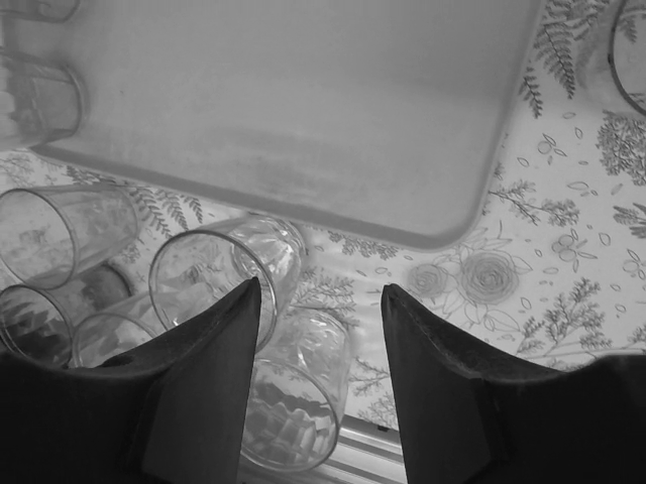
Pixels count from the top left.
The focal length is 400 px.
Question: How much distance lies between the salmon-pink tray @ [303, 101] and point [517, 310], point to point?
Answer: 20.7 cm

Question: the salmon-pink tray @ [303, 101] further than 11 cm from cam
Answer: yep

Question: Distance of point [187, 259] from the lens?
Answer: 25.4 cm

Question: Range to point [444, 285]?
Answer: 28.4 cm

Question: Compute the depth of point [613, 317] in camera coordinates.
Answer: 26.1 cm

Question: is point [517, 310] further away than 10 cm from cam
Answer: yep

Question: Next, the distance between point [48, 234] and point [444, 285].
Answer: 29.4 cm

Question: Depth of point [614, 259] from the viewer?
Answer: 25.1 cm

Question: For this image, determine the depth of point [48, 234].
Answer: 29.4 cm

